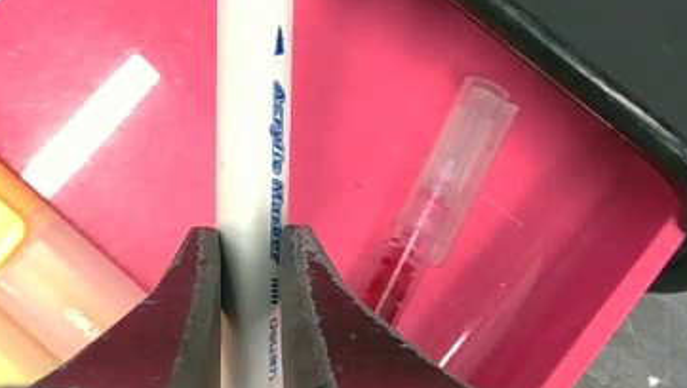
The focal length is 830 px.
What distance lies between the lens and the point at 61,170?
18.6 cm

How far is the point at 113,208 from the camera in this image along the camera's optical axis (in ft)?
0.615

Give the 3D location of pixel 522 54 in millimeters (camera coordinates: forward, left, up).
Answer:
(163, -34, 27)

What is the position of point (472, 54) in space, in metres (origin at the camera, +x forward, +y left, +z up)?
(0.202, -0.031, 0.034)

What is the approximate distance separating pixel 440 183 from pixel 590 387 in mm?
185

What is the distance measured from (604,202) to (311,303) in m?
0.114

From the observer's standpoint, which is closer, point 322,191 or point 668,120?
point 668,120

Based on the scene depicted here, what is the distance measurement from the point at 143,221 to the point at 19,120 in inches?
1.47

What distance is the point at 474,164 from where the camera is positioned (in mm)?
200

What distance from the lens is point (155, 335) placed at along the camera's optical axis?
9.3cm

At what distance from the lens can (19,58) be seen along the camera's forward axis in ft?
0.614

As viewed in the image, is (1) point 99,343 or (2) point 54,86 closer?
(1) point 99,343

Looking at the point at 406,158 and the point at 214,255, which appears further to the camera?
the point at 406,158

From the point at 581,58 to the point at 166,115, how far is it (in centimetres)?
9.3

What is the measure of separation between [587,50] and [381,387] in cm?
10.3

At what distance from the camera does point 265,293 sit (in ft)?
0.466

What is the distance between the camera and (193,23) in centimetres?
19.6

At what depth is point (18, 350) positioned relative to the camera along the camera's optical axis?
172mm

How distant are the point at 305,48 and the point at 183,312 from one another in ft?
0.365

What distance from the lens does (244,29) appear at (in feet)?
0.428

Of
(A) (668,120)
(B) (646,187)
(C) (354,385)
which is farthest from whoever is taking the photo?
(B) (646,187)

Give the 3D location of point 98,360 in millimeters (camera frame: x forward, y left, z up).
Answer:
(85, 26, -17)

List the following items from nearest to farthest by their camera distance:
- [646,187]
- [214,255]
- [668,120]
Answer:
[214,255] < [668,120] < [646,187]
